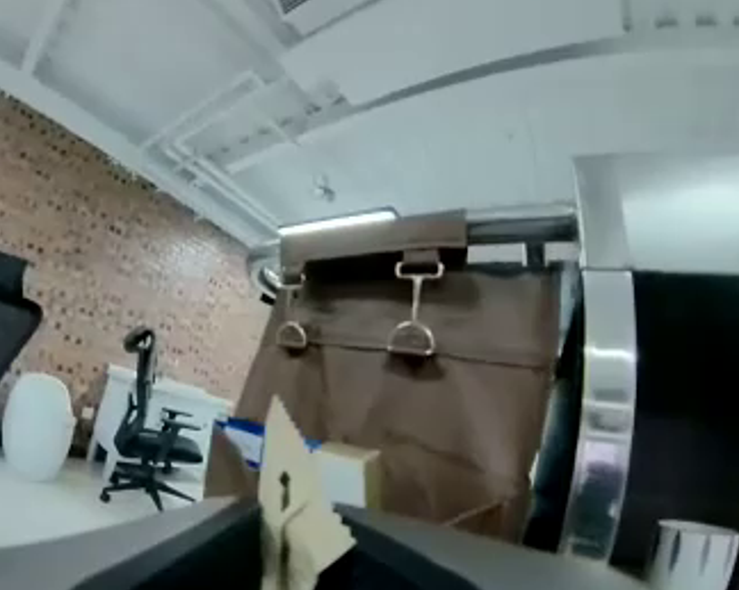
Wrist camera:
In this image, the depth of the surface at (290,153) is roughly 2.570 m.
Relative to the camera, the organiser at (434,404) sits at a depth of 0.215 m.
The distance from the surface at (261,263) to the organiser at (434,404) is 0.217 m.
